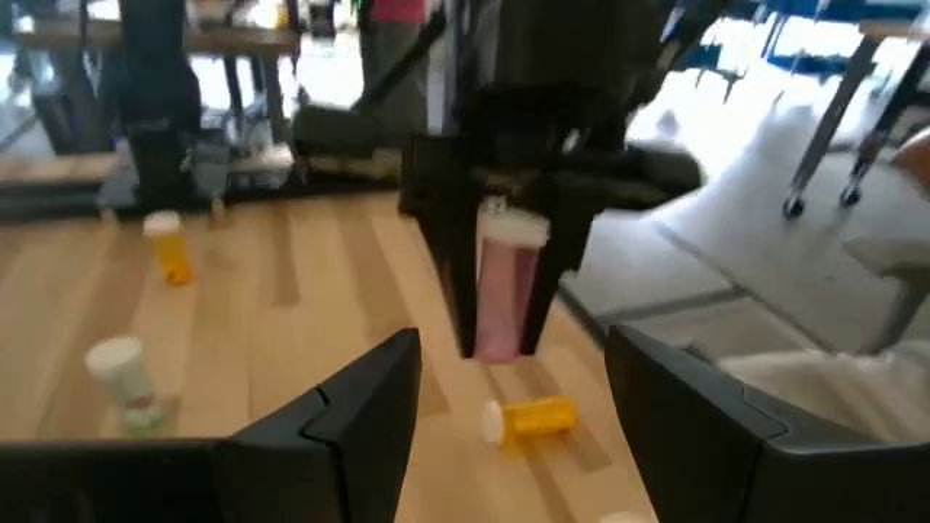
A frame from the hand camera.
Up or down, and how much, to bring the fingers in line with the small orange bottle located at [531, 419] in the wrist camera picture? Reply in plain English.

You need 151mm down.

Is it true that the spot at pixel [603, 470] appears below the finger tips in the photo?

Yes.

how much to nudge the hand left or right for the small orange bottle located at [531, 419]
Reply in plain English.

31mm to the right, roughly.

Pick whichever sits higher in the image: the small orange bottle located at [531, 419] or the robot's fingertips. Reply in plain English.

In the image, the robot's fingertips appear higher than the small orange bottle located at [531, 419].

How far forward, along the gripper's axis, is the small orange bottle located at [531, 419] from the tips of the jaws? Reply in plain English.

Looks like 168mm.

